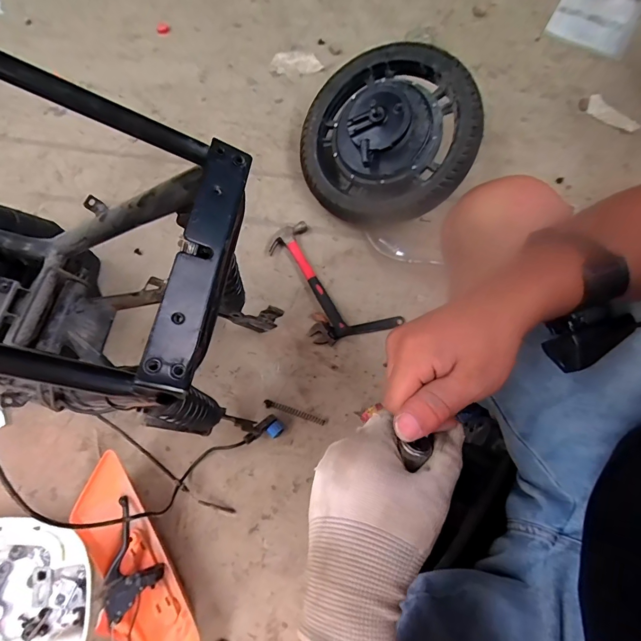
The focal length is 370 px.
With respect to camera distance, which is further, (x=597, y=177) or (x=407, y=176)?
(x=597, y=177)

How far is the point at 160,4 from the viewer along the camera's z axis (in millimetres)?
1130

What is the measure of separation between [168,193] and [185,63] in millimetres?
975

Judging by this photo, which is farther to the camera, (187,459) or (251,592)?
(187,459)

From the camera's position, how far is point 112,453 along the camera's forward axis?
0.624m

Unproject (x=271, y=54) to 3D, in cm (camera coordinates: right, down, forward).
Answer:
(-15.2, -81.9, 112.7)

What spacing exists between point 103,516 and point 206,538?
174 mm

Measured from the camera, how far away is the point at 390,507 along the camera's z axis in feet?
0.694

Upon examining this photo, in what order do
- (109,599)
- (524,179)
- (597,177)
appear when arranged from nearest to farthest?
(524,179) → (109,599) → (597,177)

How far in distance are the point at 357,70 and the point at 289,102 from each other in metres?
0.244

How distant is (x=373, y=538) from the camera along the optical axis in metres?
0.205

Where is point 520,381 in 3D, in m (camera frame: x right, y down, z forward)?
(0.207, 0.063, 0.377)

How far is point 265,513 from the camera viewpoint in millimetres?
658

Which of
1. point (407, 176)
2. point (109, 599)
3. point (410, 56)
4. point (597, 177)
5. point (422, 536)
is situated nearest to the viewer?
point (422, 536)

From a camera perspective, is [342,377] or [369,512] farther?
[342,377]

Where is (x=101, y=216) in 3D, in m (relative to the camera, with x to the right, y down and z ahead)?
(-0.275, -0.131, 0.459)

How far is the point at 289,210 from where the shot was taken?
3.019 ft

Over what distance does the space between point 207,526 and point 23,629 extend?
30.8cm

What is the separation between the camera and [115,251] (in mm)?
829

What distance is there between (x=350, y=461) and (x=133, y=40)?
1.427 metres

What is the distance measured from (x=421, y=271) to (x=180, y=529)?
0.687m

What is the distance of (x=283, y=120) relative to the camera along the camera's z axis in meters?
1.033

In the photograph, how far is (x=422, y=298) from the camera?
820 millimetres
